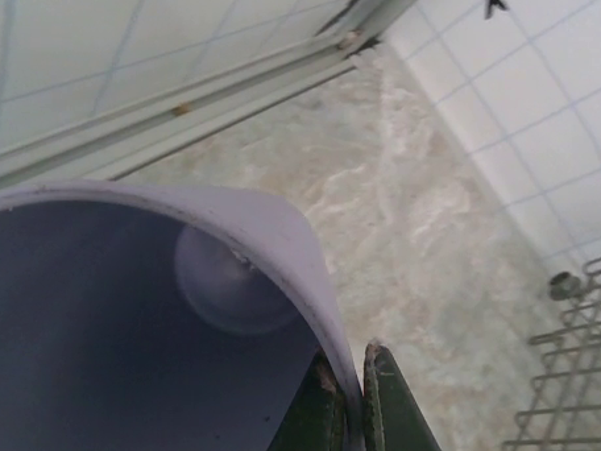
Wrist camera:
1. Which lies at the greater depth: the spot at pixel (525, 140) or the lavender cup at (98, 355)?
spot at pixel (525, 140)
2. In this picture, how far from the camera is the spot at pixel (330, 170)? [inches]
17.2
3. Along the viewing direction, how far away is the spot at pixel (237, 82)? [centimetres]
46.8
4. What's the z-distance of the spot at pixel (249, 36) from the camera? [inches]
16.9
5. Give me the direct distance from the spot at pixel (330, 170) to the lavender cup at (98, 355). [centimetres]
30.8
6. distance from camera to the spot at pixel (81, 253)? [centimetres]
14.2
